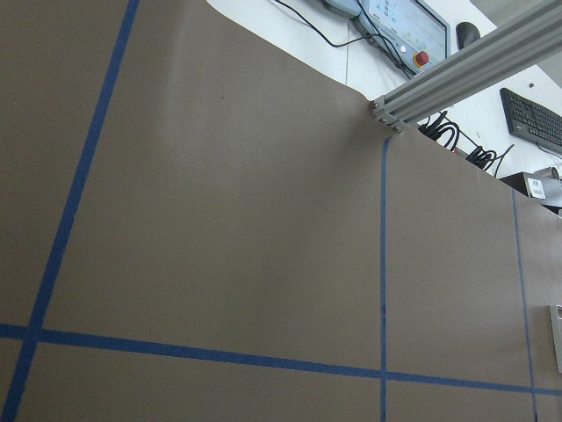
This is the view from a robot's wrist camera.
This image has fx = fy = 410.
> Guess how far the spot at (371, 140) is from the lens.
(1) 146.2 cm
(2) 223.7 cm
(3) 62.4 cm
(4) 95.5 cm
3
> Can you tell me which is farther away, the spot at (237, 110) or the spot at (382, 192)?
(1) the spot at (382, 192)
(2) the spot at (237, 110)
1
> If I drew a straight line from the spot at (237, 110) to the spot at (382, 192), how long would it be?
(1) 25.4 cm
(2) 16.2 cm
1
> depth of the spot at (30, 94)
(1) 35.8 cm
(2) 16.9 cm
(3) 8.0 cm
1
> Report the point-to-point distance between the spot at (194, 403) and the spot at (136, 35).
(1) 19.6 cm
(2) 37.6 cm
2
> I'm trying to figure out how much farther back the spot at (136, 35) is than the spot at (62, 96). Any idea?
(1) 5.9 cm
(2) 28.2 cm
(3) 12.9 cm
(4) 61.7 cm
1
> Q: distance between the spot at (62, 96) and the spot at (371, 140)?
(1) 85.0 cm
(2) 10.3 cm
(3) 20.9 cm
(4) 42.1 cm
4
